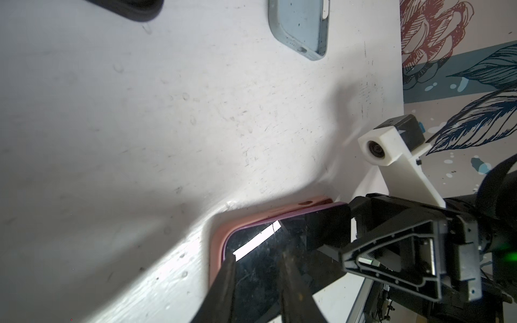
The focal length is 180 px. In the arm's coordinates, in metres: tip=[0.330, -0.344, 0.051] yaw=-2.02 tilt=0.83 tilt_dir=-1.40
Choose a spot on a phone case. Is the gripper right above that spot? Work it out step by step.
Phone case: pixel (217, 252)
Where the gripper would land: (226, 243)
Gap right in the picture ≈ -0.005 m
Gap up in the picture ≈ -0.004 m
Picture right, in the arm's axes = (cos(yaw), sin(yaw)) = (cos(-2.02), sin(-2.02)) = (-0.434, -0.901)
Picture up, in the arm's axes = (-sin(yaw), cos(yaw)) = (0.901, -0.434)
Move = gap right × picture right + gap up × picture up = -0.005 × (-0.434, -0.901) + (-0.004) × (0.901, -0.434) = (-0.001, 0.006) m
New position = tip + move = (0.330, -0.344) + (-0.001, 0.006) = (0.329, -0.338) m
Distance to move = √((-0.001)² + 0.006²) = 0.006 m
Lined up (within 0.02 m)? 0.006 < 0.02, so yes
